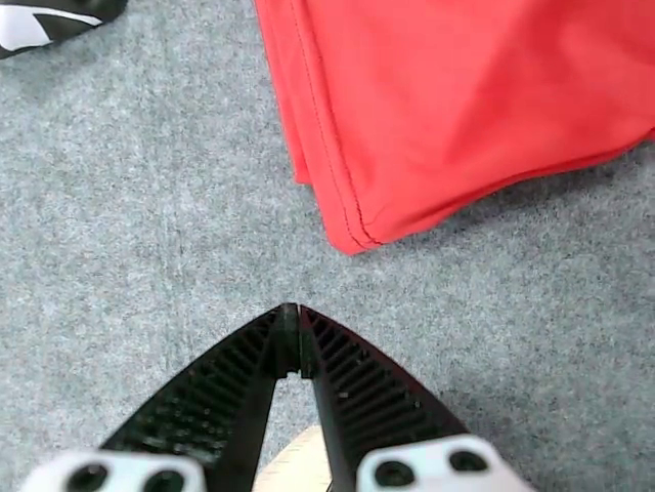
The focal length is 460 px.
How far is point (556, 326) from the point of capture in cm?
20.7

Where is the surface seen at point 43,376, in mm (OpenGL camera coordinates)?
(-150, -74, -257)

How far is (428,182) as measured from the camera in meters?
0.198

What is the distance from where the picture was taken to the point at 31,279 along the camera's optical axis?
25.7 cm

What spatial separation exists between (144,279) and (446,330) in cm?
15.4

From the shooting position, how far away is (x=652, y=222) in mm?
199

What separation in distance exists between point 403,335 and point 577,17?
0.155 m

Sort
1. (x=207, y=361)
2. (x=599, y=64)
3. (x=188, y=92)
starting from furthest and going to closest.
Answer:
1. (x=188, y=92)
2. (x=599, y=64)
3. (x=207, y=361)

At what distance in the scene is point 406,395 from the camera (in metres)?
0.093

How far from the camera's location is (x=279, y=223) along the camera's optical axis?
0.755 feet

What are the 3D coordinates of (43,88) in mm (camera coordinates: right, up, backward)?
(-147, 83, -252)

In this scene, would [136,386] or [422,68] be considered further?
[136,386]

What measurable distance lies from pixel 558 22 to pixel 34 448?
13.28 inches

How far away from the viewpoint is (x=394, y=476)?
0.240 ft

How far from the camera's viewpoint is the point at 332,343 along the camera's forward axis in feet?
0.371

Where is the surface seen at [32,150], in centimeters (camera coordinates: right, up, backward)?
(-15.5, 5.0, -25.5)

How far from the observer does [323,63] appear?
21.5cm

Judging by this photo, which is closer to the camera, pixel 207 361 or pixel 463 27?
pixel 207 361

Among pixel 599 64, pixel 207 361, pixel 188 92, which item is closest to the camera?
pixel 207 361

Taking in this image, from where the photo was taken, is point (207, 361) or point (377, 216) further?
point (377, 216)

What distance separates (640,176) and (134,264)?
242 mm

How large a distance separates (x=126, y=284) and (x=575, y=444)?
0.752 ft

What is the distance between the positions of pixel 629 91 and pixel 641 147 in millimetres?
24
